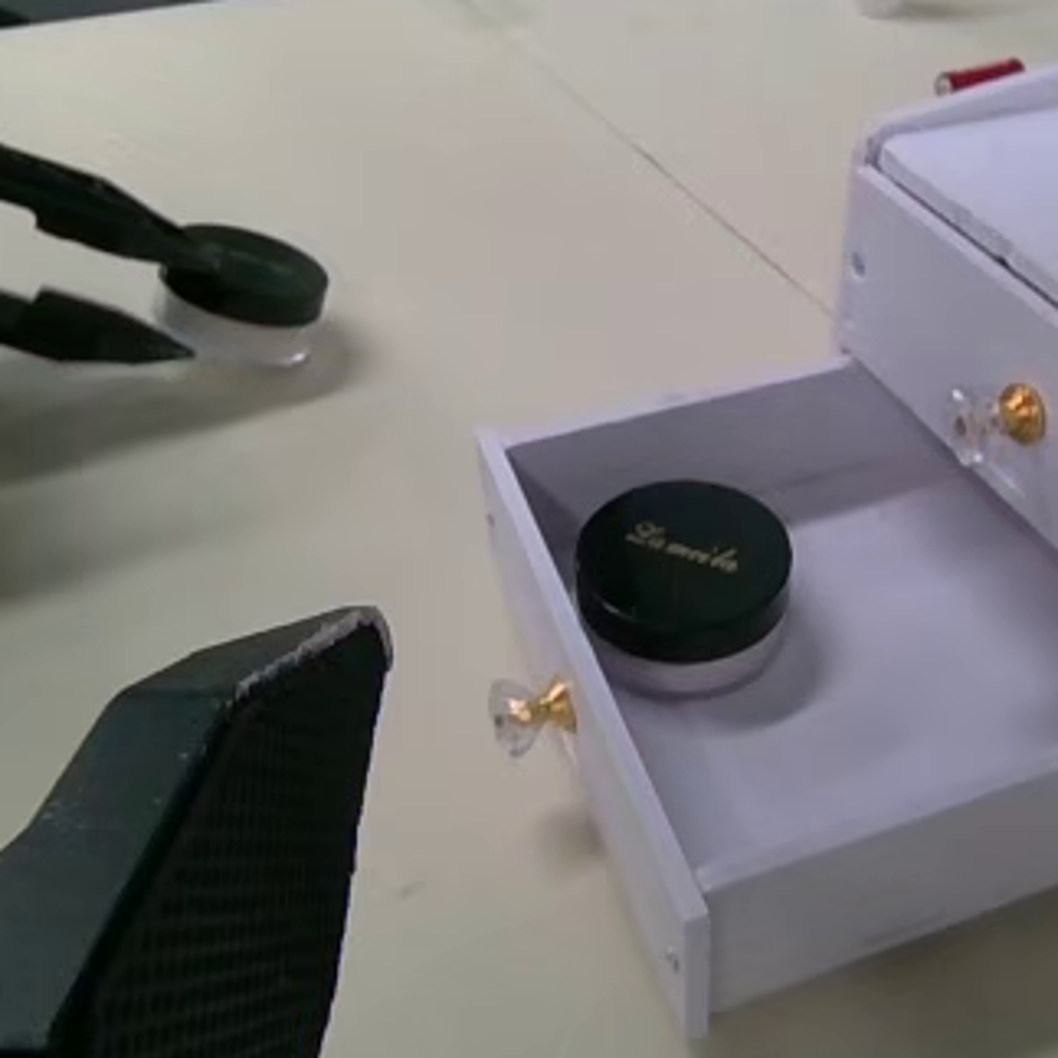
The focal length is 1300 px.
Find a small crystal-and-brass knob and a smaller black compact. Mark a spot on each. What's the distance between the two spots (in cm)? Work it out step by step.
Small crystal-and-brass knob: at (525, 712), depth ≈ 29.0 cm
Smaller black compact: at (686, 558), depth ≈ 31.5 cm
Difference in the image plane ≈ 4.9 cm
Depth difference = 31.5 − 29.0 = 2.5 cm
Total distance = √(difference in the image plane² + depth difference²) = √(4.9² + 2.5²) = 5.5 cm
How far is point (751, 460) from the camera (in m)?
0.358
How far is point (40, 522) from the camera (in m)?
0.376
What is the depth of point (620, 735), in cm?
26.4
